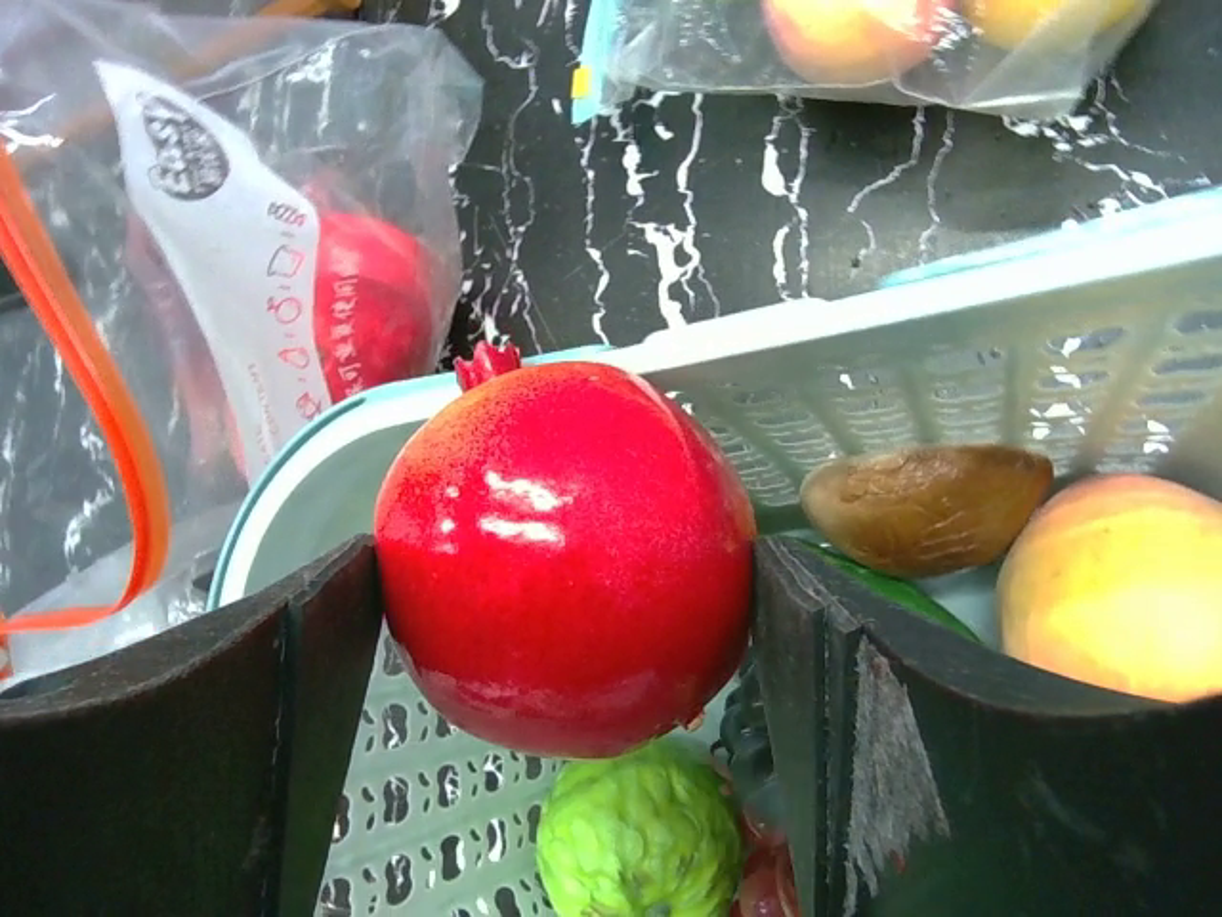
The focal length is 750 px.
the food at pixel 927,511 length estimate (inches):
2.7
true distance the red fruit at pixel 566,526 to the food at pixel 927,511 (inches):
5.6
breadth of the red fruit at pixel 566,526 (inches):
2.7
